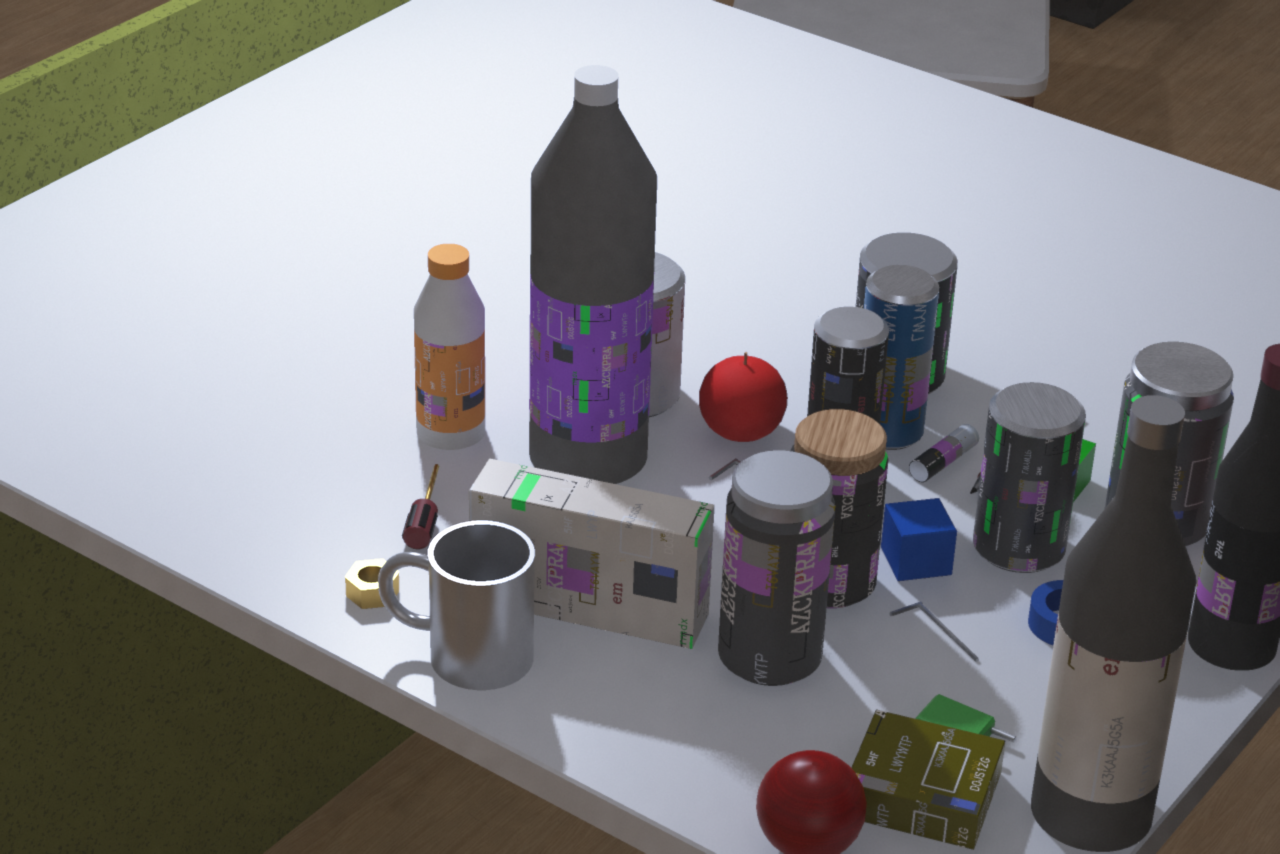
1. Depth-wise, how much farther is the screwdriver at (x=421, y=518) than the ball at (x=811, y=804)? A rough figure will do.
approx. 0.3 m
2. Tell me the distance from the viewpoint to the bottle at (x=449, y=353). A rough figure will do.
approx. 1.9 m
3. how far the bottle at (x=449, y=353) from the ball at (x=811, y=804)
A rough figure will do.
approx. 0.5 m
4. What margin of depth does the surface at (x=408, y=54) have over the surface at (x=1067, y=363)? A rough figure will do.
approx. 0.4 m
